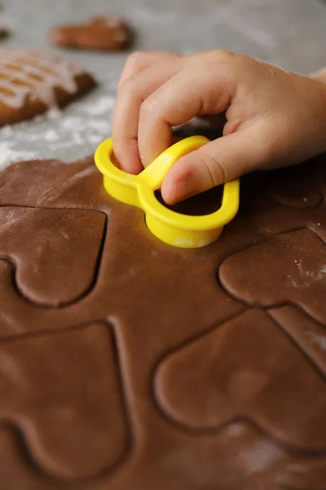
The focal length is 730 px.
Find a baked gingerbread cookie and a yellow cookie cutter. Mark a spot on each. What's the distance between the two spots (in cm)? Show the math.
Baked gingerbread cookie: pixel (94, 34), depth ~ 47.9 cm
Yellow cookie cutter: pixel (158, 211), depth ~ 29.5 cm
Offset in the image plane ~ 13.2 cm
Depth offset = 47.9 - 29.5 = 18.4 cm
Distance = sqrt(offset in the image plane**2 + depth offset**2) = sqrt(13.2**2 + 18.4**2) = 22.6 cm
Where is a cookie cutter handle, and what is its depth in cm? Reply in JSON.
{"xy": [169, 160], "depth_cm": 31.0}
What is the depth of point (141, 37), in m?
0.509
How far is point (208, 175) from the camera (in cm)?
30.5
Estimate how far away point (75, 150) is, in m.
0.381
